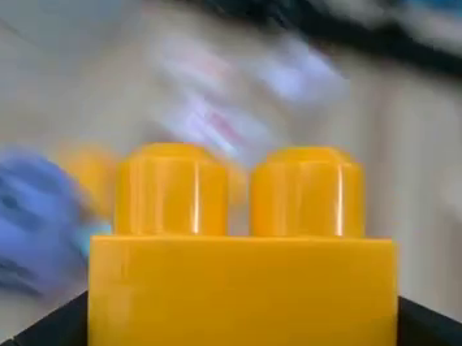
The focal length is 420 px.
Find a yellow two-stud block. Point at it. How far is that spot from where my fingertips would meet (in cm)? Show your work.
Where the fingertips would meet: pixel (246, 308), depth ≈ 11.0 cm
Yellow two-stud block: pixel (244, 321), depth ≈ 8.2 cm
Ahead = object depth - fingertip depth = 8.2 - 11.0 = -2.8 cm
Right of the fingertips ≈ -0.3 cm
Down from the fingertips ≈ -0.2 cm
Straight-line distance = sqrt(ahead^2 + right^2 + down^2) = sqrt((-2.8)^2 + (-0.3)^2 + (-0.2)^2) = 2.8 cm
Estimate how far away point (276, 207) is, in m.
0.09
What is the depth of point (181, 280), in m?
0.08
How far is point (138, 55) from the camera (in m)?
0.53
